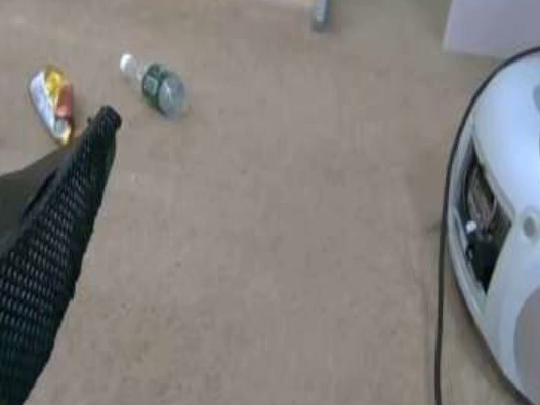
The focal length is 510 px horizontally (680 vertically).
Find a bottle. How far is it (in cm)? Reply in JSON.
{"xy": [164, 90], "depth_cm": 95.6}
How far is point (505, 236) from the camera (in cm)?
62.4
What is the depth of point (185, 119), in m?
0.985
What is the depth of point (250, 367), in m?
0.607
